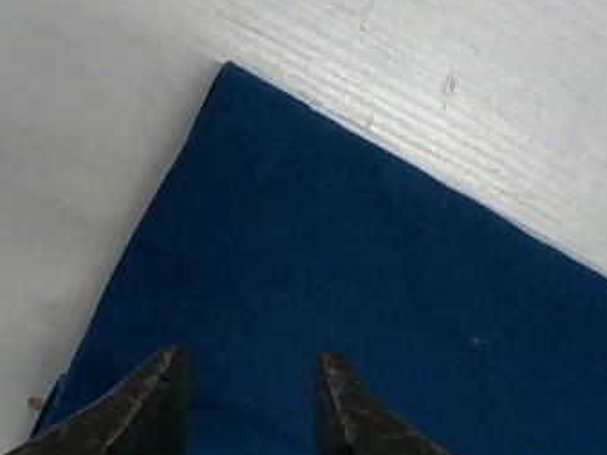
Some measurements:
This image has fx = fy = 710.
In this image, how far are the gripper's fingertips from the navy cloth at x=289, y=242? No need to be exact.
65 mm.
